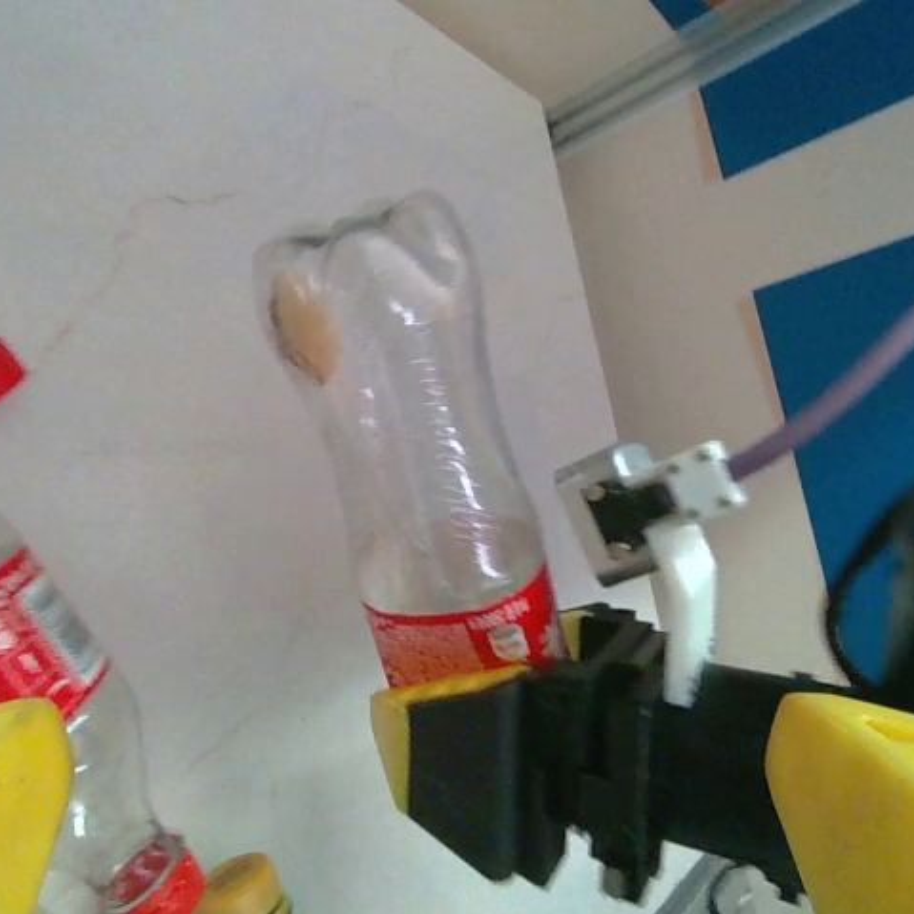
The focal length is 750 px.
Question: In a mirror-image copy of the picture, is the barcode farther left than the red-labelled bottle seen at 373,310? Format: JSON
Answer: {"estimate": "no"}

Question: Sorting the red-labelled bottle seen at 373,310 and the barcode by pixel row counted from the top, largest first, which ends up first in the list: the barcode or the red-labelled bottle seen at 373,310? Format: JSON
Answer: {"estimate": "the barcode"}

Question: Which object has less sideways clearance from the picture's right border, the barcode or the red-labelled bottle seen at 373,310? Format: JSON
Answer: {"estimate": "the red-labelled bottle"}

